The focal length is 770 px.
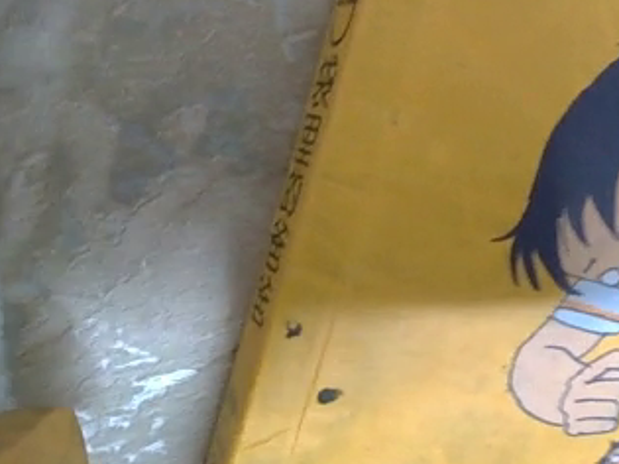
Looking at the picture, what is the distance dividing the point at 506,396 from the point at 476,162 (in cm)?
3.7

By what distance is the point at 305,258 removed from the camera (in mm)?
95

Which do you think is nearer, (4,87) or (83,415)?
(4,87)

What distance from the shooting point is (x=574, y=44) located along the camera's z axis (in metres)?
0.089

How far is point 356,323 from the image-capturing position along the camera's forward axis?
10.0cm

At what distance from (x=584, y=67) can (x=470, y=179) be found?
0.065ft

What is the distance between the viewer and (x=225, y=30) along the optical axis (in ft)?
0.301

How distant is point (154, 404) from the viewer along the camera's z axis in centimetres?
11.2

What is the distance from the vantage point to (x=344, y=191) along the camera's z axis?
0.301 ft

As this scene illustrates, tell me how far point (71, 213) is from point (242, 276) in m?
0.024

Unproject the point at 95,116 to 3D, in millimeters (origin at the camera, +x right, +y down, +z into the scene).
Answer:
(-25, -14, 93)

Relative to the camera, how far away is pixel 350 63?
85 mm

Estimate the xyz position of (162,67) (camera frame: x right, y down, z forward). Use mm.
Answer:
(-18, -20, 92)

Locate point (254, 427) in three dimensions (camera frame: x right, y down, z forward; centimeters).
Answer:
(-0.7, 2.5, 10.4)

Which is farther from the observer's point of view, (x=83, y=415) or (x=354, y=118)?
(x=83, y=415)

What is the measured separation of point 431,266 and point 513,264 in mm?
12

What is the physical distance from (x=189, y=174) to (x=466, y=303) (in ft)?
0.131

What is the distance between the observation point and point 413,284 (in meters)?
0.099

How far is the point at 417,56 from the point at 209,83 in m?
0.026

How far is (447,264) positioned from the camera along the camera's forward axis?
0.324 ft
